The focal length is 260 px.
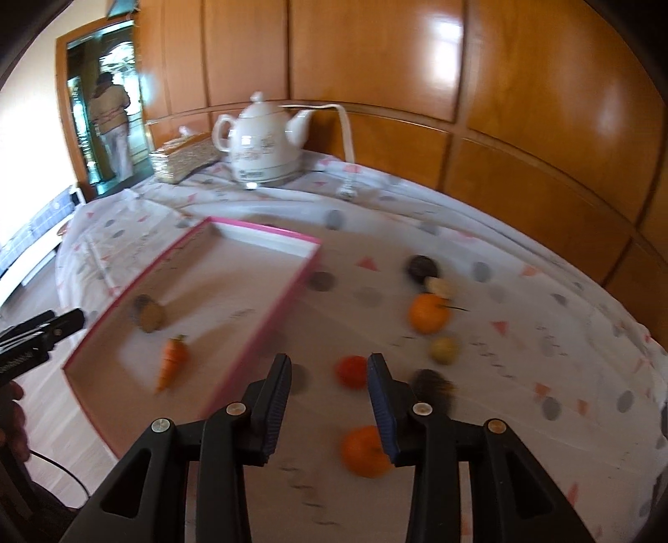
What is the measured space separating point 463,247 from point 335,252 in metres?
0.181

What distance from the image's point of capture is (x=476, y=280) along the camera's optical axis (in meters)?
0.309

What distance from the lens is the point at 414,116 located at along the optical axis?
370 millimetres

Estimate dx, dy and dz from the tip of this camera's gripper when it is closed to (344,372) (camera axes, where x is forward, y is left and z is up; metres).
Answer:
(0.074, -0.012, -0.031)

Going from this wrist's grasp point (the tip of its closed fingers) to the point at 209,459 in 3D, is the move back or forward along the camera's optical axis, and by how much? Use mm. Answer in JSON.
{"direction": "back", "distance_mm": 79}

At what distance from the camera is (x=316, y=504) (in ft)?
0.460

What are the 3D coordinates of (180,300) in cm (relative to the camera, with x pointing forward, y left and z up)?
(26.8, 17.5, -1.2)

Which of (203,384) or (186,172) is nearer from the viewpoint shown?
(203,384)

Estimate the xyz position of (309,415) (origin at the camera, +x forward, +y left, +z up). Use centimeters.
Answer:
(19.2, 1.5, -10.2)

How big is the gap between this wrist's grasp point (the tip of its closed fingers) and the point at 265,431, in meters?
0.066

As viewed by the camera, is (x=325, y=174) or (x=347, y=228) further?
(x=325, y=174)

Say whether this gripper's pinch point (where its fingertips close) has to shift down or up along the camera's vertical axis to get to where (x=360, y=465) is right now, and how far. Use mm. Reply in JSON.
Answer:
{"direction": "down", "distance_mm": 82}

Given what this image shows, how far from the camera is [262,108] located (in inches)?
15.69

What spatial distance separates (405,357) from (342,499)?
0.143 metres

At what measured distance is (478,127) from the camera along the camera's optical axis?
30.9cm

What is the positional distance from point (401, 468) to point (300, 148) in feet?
1.792

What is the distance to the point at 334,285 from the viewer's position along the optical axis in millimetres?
294

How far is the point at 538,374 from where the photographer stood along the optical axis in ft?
0.694

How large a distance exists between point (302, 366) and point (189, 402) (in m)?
0.110

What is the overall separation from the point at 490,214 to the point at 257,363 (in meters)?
0.448

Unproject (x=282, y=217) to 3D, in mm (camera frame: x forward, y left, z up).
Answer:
(387, 72, 114)

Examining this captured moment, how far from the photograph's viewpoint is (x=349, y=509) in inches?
5.41

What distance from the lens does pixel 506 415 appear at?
7.29 inches

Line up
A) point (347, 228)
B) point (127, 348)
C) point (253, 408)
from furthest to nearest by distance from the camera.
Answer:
1. point (347, 228)
2. point (127, 348)
3. point (253, 408)

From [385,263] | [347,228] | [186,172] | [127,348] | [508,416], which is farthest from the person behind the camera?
[186,172]

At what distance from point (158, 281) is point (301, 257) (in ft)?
0.645
